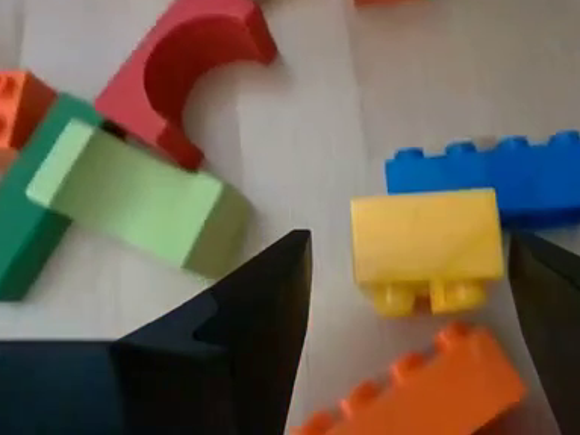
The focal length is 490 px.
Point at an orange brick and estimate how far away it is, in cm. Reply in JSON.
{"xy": [418, 385], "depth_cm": 12.5}
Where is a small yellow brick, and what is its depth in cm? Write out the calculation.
Location: (426, 244)
Edge pixels: (352, 259), (503, 248)
Apparent size = sqrt((503 - 352)^2 + (259 - 248)^2) = 151 px
Actual size ≈ 3.2 cm
Depth = focal length * actual size / apparent size = 490 * 3.2 / 151 = 10.4 cm
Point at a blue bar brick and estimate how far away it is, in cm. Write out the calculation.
Location: (509, 176)
Edge pixels: (496, 141), (505, 227)
Apparent size = sqrt((505 - 496)^2 + (227 - 141)^2) = 86 px
Actual size ≈ 2.6 cm
Depth = focal length * actual size / apparent size = 490 * 2.6 / 86 = 14.8 cm
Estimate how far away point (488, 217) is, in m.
0.106
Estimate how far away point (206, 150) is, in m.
0.187
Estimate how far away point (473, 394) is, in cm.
12.3
